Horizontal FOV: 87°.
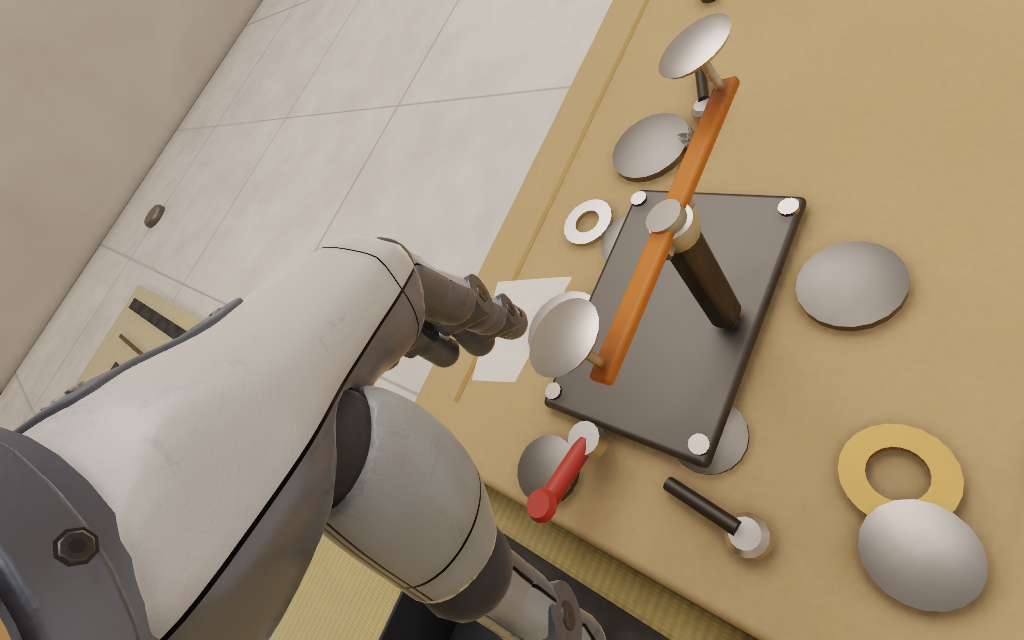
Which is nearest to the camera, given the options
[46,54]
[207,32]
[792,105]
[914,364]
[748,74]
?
[914,364]

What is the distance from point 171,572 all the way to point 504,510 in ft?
1.655

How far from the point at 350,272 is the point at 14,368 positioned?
92.61 inches

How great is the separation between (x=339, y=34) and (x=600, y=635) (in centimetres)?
164.4

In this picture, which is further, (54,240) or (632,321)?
(54,240)

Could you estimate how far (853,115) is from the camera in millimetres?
464

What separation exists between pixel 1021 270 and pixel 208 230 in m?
1.521

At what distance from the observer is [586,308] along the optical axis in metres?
0.286

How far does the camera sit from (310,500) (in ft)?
0.263

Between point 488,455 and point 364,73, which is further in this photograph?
point 364,73

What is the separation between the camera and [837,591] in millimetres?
334

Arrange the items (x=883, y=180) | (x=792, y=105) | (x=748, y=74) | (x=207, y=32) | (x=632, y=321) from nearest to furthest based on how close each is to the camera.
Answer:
1. (x=632, y=321)
2. (x=883, y=180)
3. (x=792, y=105)
4. (x=748, y=74)
5. (x=207, y=32)

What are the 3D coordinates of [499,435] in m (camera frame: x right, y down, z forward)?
(-0.012, 0.113, 0.527)

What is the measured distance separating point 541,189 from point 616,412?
30.9 cm

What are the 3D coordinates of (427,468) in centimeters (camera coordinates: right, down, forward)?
(-1.6, 2.7, 9.9)

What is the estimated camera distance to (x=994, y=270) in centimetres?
36.0

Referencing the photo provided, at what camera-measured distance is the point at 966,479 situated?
0.323m

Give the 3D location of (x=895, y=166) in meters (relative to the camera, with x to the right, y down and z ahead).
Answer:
(0.303, -0.121, 0.426)

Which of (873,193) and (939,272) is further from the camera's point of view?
(873,193)

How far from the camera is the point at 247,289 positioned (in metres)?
1.106

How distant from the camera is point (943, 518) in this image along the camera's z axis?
308 mm

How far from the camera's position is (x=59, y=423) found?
71 millimetres

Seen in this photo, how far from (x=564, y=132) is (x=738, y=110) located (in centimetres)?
21.0
